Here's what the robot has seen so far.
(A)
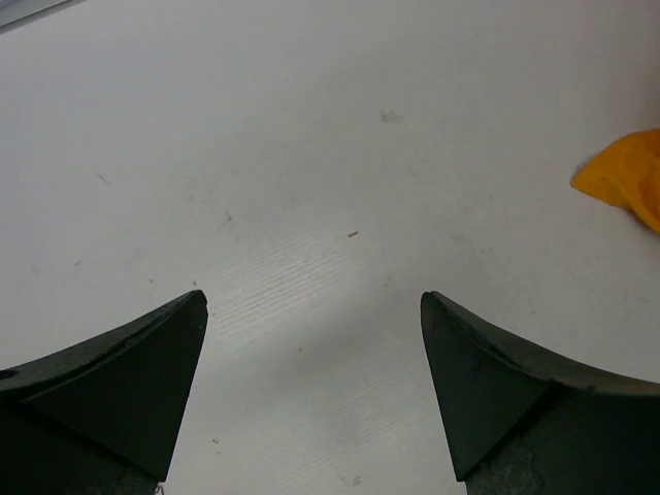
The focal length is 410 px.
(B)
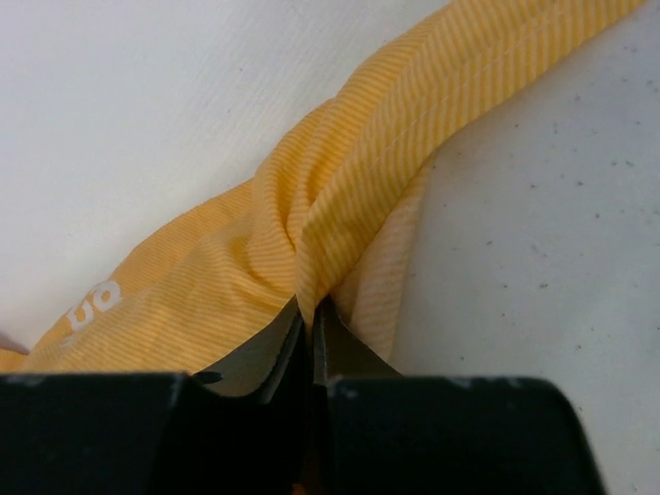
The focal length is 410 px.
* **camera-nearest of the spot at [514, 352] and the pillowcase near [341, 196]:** The pillowcase near [341, 196]
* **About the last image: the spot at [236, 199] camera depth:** 24.8 cm
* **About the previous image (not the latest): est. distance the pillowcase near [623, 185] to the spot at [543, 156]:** 8.3 cm
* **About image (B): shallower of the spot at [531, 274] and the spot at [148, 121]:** The spot at [531, 274]
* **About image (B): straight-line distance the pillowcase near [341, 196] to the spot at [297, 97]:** 11.4 cm
